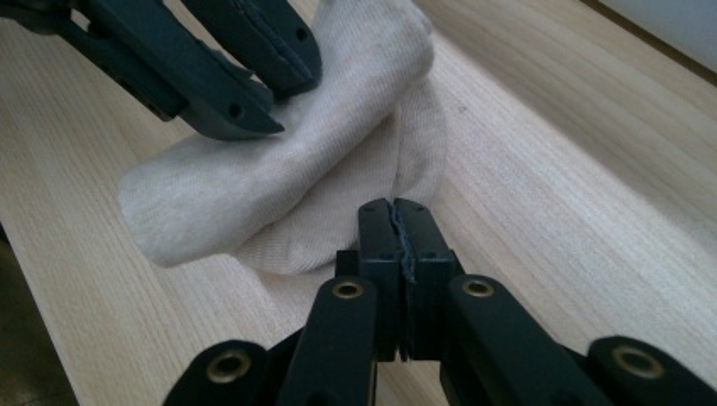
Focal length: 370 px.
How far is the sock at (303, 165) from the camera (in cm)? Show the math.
Physical size ~ 7.2 cm
Edges: (200, 258), (432, 51)
Size in the image = sqrt((432 - 200)**2 + (258 - 51)**2) = 311 px
Depth = focal length * physical size / size in the image = 370 * 7.2 / 311 = 8.6 cm
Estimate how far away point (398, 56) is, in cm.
7.6
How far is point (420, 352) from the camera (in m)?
0.065
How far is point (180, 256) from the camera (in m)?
0.088
